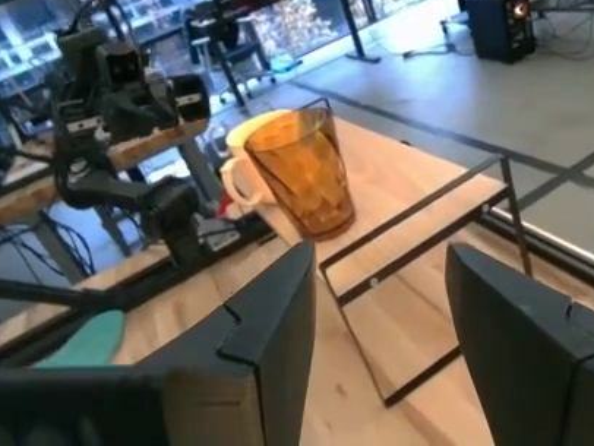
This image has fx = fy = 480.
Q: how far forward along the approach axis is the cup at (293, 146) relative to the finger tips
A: Still 32 centimeters.
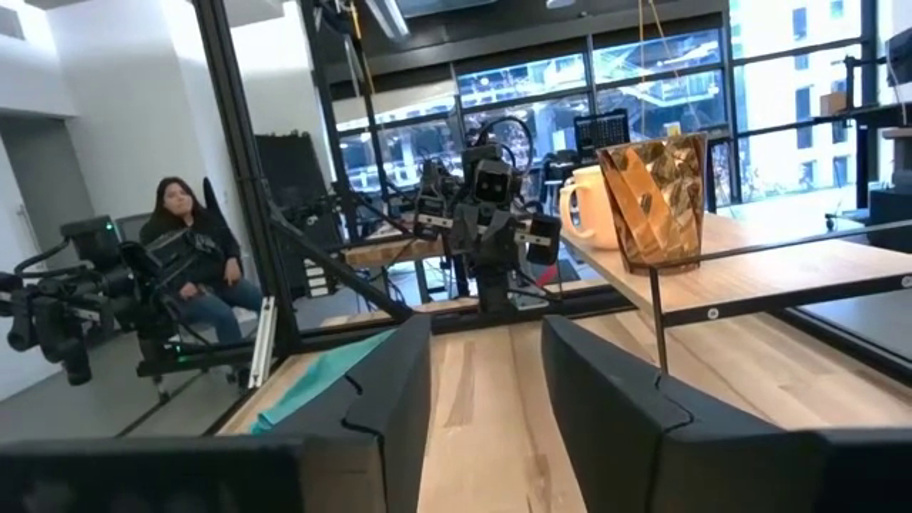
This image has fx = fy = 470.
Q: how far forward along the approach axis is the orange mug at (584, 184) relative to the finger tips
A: Still 40 centimeters.
